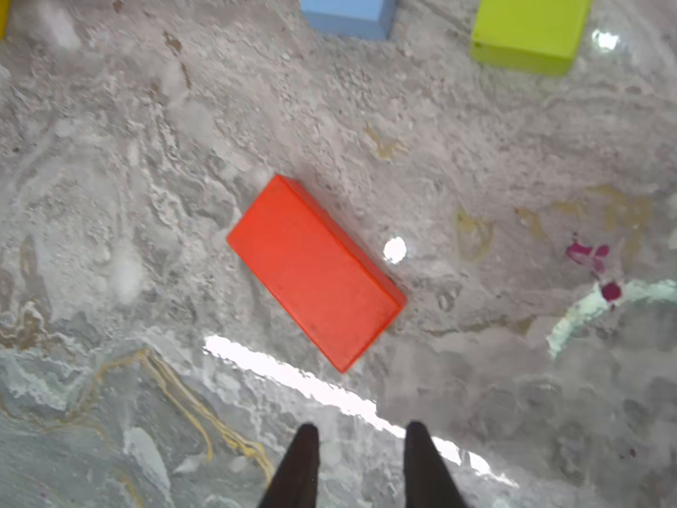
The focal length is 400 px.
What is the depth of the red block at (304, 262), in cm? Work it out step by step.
Real size ≈ 5.9 cm
Edge pixels: (251, 205), (376, 337)
Size in the image = √((376 − 251)² + (337 − 205)²) = 182 px
Distance = focal length × real size / size in the image = 400 × 5.9 / 182 = 13.0 cm
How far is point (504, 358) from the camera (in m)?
0.13
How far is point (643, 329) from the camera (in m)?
0.12
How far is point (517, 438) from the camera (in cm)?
12.8
